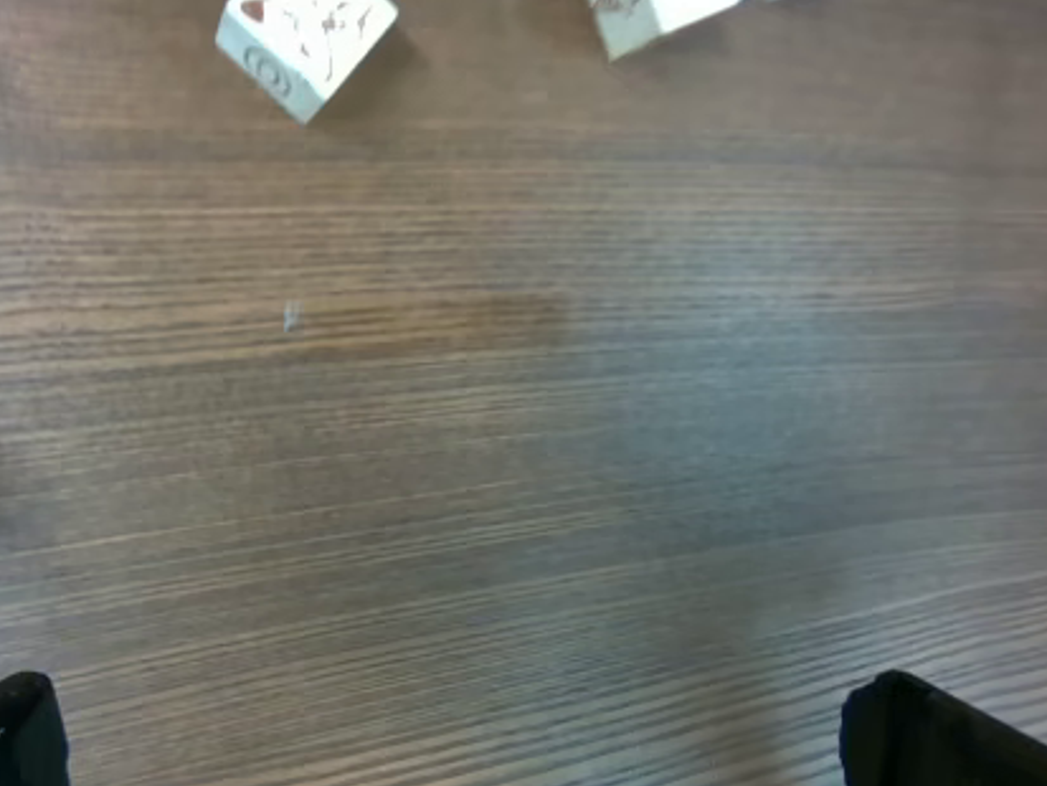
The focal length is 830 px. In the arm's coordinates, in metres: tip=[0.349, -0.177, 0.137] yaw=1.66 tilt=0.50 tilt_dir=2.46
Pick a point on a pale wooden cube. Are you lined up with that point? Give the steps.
Pale wooden cube: pixel (305, 21)
Where the gripper would land: (278, 489)
Gap right in the picture ≈ 0.003 m
Gap up in the picture ≈ 0.117 m
Picture right, in the arm's axes = (cos(yaw), sin(yaw)) = (cos(1.66), sin(1.66)) = (-0.089, 0.996)
Picture up, in the arm's axes = (-sin(yaw), cos(yaw)) = (-0.996, -0.089)
Move = gap right * picture right + gap up * picture up = 0.003 * (-0.089, 0.996) + 0.117 * (-0.996, -0.089) = (-0.117, -0.007) m
Target = tip + move = (0.349, -0.177) + (-0.117, -0.007) = (0.232, -0.184) m
Length of the move = sqrt((-0.117)^2 + (-0.007)^2) = 0.117 m
Lined up (within 0.02 m)? 0.117 >= 0.02, so no
